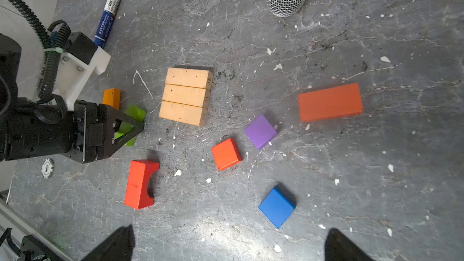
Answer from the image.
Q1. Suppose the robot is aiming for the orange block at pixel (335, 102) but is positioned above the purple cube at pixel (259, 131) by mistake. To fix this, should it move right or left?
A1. Right

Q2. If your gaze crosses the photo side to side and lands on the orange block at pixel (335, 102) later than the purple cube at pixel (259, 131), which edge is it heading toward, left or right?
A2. Right

